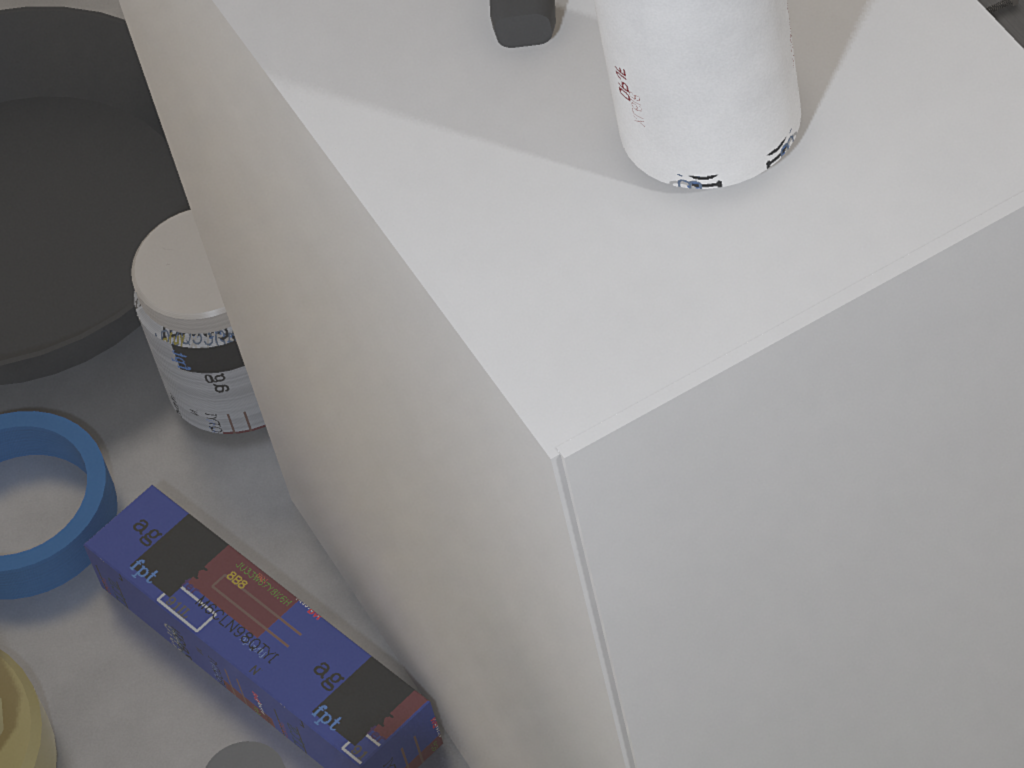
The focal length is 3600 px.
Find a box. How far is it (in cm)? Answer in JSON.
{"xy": [260, 639], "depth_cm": 163.6}
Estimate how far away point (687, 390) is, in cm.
112.4
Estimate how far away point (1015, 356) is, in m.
1.206
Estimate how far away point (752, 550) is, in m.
1.205
